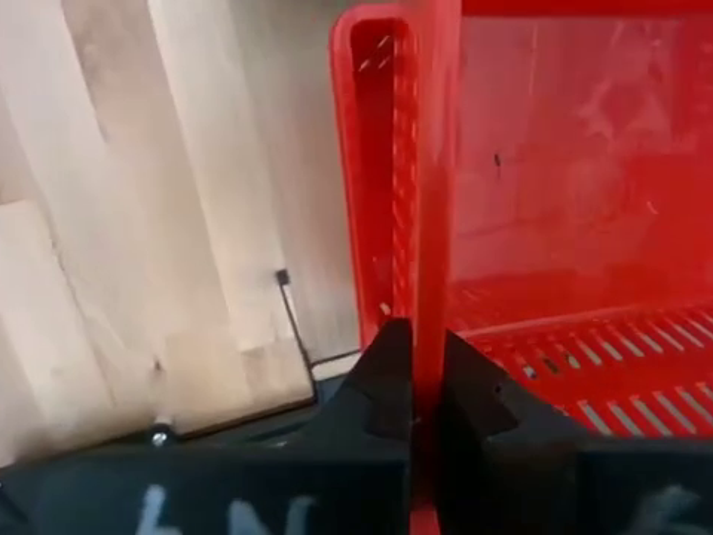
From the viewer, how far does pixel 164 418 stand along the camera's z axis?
0.36 meters

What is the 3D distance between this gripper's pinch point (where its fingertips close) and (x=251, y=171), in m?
0.26

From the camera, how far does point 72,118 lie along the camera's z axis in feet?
0.99

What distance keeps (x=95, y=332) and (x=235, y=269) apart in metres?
0.10

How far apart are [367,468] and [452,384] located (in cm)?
4.4

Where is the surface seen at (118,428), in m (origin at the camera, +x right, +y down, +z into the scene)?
(-0.178, 0.120, 0.358)

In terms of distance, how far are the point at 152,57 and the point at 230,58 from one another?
1.91 inches

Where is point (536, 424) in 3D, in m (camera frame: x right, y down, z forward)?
(0.024, 0.021, 0.063)

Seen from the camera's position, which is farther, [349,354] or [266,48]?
[349,354]

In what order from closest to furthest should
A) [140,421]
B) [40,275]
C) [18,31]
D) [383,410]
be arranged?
[383,410]
[18,31]
[40,275]
[140,421]

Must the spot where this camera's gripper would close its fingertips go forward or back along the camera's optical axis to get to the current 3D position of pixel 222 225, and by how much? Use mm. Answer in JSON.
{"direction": "forward", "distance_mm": 232}

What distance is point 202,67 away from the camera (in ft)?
1.03

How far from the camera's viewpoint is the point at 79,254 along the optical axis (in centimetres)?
32.2

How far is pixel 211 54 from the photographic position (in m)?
0.31

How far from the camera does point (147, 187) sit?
0.32m

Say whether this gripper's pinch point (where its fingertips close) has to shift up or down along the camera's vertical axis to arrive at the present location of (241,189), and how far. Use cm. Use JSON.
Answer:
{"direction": "up", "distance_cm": 7.3}

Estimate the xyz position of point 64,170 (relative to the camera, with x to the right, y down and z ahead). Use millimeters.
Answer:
(-187, -62, 308)

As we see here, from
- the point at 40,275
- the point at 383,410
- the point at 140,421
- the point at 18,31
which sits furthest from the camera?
the point at 140,421

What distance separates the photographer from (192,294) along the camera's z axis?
34.8cm

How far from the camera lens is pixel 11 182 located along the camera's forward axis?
0.30 m

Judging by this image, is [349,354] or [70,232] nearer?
[70,232]

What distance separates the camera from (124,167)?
0.32 metres

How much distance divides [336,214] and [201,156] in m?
0.10

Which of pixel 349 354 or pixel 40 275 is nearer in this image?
pixel 40 275

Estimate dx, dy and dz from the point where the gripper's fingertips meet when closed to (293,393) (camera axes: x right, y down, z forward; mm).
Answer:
(-62, 82, 278)

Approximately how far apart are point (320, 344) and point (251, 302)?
2.52 inches
